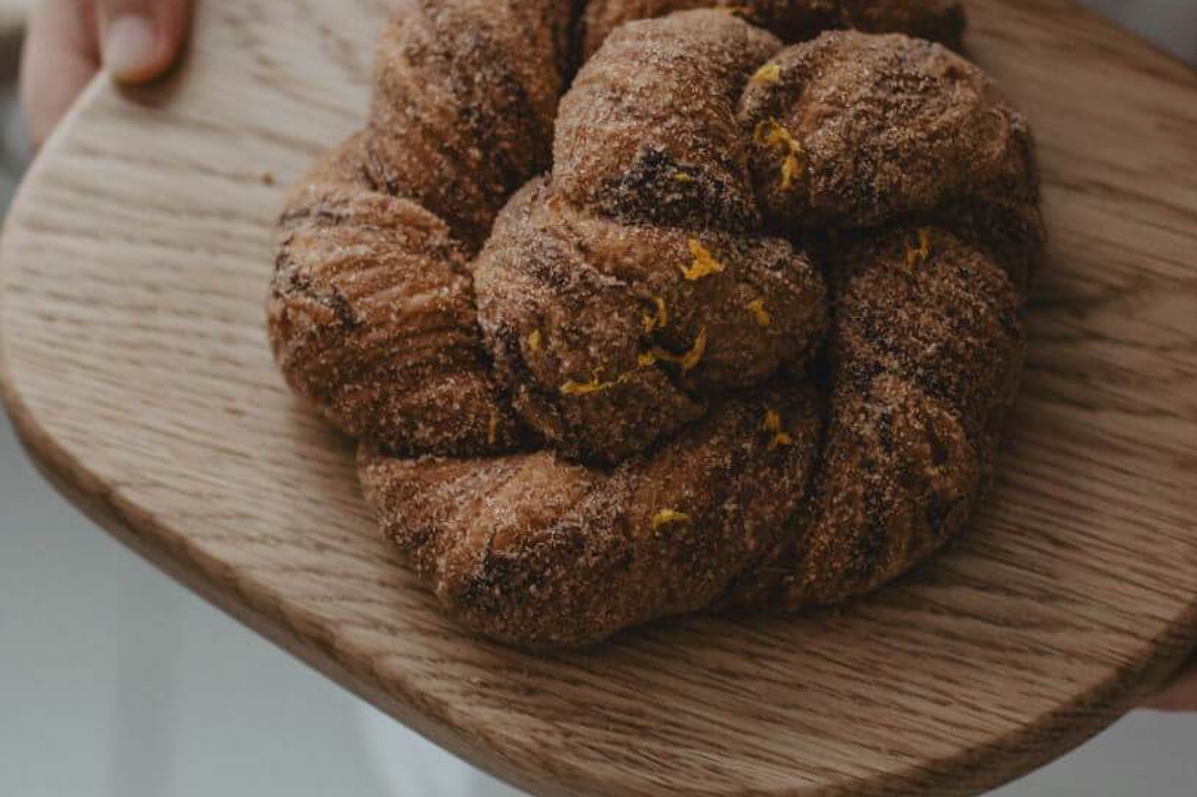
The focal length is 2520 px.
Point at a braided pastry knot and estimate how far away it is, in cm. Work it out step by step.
Position in the image: (668, 269)
Edges: (379, 513), (961, 24)
Size in the image = √((961 − 379)² + (513 − 24)²) = 760 px
Real size ≈ 12.0 cm
Depth = focal length × real size ÷ size in the image = 2520 × 12.0 ÷ 760 = 39.8 cm
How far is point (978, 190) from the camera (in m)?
0.41
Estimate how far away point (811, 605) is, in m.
0.40
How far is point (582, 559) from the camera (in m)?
0.38
